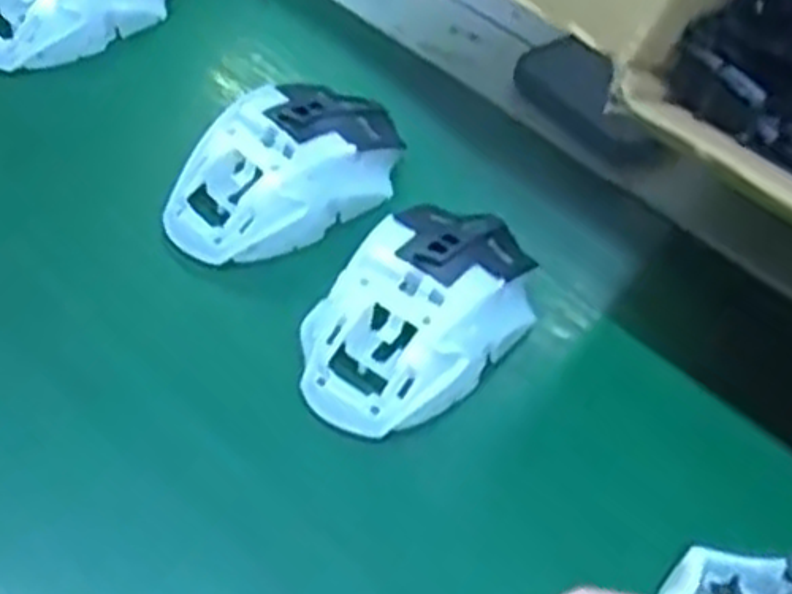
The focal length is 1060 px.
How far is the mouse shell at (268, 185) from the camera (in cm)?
45.8
